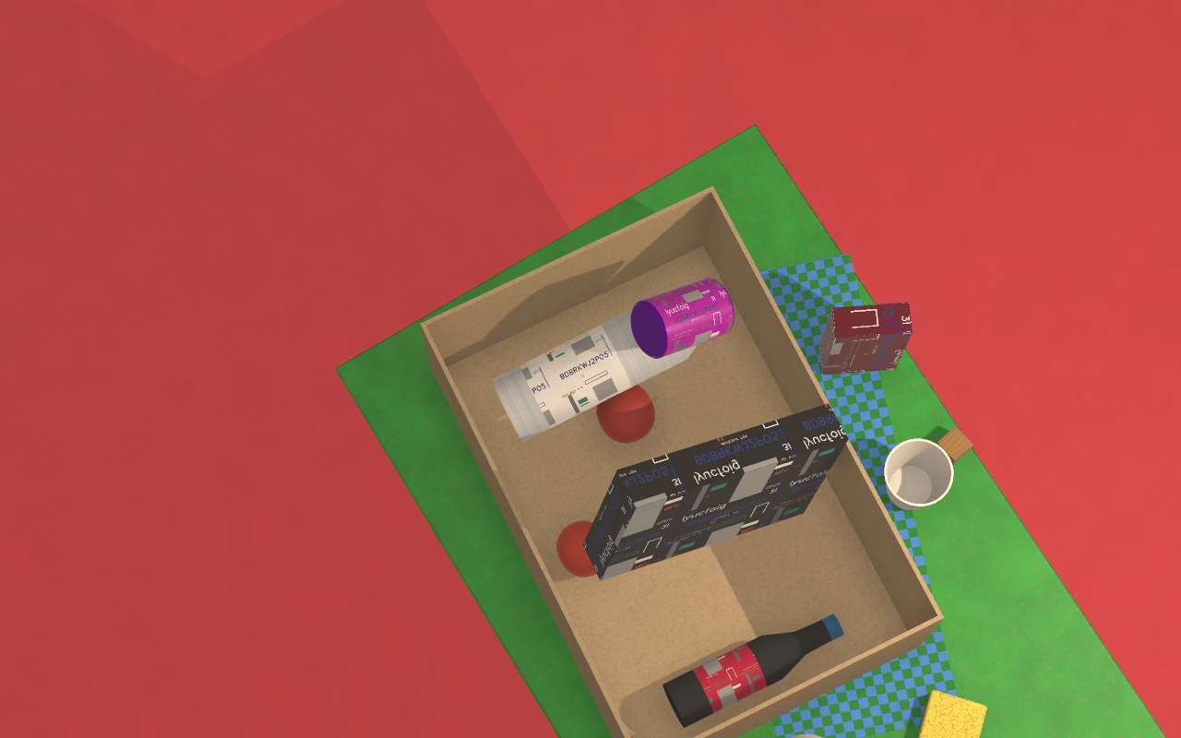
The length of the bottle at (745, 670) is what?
0.24 m

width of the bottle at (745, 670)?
0.06 m

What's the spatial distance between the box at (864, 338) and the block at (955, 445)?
0.21 m

